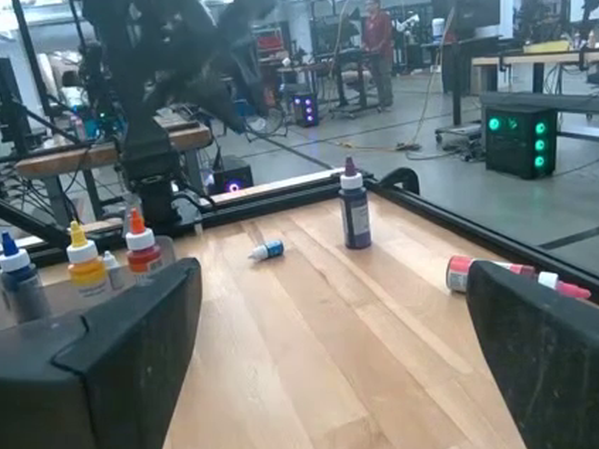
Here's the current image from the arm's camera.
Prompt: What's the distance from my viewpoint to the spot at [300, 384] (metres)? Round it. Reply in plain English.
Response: The estimated depth of the spot at [300, 384] from the camera is 0.37 m.

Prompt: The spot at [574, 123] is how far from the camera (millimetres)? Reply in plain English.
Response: From the viewpoint of this photo, the spot at [574, 123] is 3724 mm away.

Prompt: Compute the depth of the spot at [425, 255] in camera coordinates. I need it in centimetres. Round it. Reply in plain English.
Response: Seen from the camera, the spot at [425, 255] lies at a depth of 56 cm.

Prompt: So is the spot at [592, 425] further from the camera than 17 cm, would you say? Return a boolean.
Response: false

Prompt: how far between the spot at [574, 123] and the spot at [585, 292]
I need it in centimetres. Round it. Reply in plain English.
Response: The straight-line distance between the spot at [574, 123] and the spot at [585, 292] is 396 cm.

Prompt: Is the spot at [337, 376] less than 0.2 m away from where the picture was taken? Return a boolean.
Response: false

